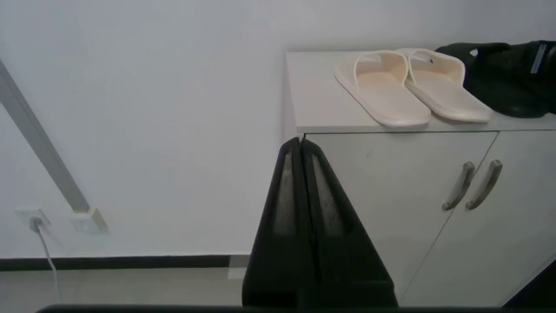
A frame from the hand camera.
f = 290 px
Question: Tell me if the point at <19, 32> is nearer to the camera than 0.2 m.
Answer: No

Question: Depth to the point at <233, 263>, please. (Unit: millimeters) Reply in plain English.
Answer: The range from the camera to the point at <233, 263> is 967 mm.

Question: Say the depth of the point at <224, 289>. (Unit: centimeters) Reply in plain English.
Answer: From the viewpoint of this photo, the point at <224, 289> is 92.2 cm away.

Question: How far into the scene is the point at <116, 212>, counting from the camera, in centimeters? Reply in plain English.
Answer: The depth of the point at <116, 212> is 79.7 cm.

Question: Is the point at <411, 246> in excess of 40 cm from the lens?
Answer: Yes

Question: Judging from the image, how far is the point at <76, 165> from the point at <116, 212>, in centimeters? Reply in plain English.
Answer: The estimated distance from the point at <116, 212> to the point at <76, 165> is 17.7 cm.

